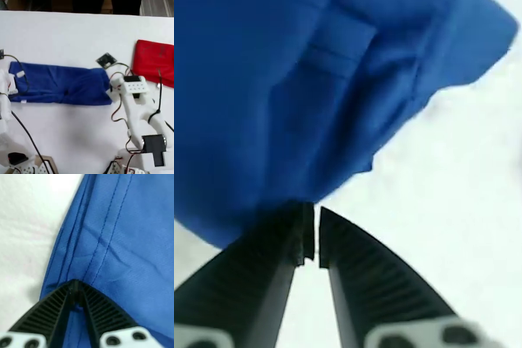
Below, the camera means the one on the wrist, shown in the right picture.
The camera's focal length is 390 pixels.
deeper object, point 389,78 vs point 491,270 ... point 491,270
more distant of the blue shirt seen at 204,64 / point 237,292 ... the blue shirt seen at 204,64
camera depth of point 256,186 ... 13.7cm
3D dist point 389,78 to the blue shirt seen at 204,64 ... 6.0cm
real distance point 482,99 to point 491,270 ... 7.0cm
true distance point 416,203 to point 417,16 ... 6.7cm
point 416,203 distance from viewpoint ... 15.1cm
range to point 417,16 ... 12.4cm
